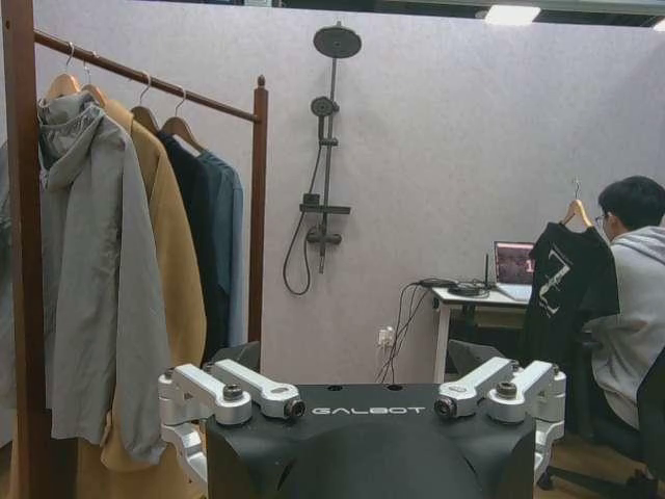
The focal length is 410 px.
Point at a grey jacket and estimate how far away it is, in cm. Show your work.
Pixel: (99, 261)
Edge pixels: (101, 108), (108, 412)
Span in pixels = sqrt((108 - 101)**2 + (412 - 108)**2) = 304 px
True span ~ 59.6 cm
Depth = focal length * true span / span in pixels = 410 * 59.6 / 304 = 80.4 cm
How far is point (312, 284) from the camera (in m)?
2.386
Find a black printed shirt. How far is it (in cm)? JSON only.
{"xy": [570, 279], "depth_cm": 137.3}
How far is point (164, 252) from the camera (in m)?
0.800
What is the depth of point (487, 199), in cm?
232.3
